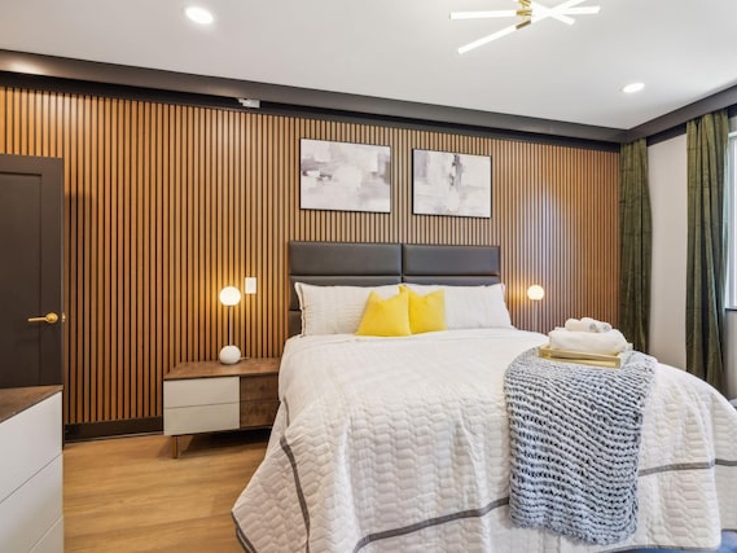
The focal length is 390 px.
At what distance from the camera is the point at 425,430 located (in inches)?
51.3

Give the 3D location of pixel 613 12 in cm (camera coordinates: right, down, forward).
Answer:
(141, -152, 217)

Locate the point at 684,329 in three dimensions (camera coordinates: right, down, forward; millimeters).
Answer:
(2958, 495, 3503)

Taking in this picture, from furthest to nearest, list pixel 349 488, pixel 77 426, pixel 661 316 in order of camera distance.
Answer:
pixel 661 316
pixel 77 426
pixel 349 488

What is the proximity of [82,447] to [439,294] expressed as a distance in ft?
9.13

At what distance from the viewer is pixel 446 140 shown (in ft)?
12.0

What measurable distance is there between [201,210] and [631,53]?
131 inches

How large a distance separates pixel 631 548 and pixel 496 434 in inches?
27.0

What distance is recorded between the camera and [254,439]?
2924 mm

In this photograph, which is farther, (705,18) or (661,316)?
(661,316)

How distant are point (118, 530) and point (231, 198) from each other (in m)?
2.26

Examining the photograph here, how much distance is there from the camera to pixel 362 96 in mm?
3308

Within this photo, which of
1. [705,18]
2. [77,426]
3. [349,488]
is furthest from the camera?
[77,426]

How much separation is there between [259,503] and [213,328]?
2118 mm

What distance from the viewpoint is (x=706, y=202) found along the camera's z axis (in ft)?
10.5

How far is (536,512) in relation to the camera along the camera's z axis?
1.28 meters

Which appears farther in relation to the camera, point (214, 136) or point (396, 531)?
point (214, 136)

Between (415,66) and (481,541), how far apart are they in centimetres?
286

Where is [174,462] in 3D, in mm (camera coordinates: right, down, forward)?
(-1248, 1202, 2571)

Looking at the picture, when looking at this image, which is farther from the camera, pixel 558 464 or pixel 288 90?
pixel 288 90

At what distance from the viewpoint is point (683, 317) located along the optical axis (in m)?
3.53

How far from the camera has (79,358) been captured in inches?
117

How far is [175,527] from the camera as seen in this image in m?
1.89
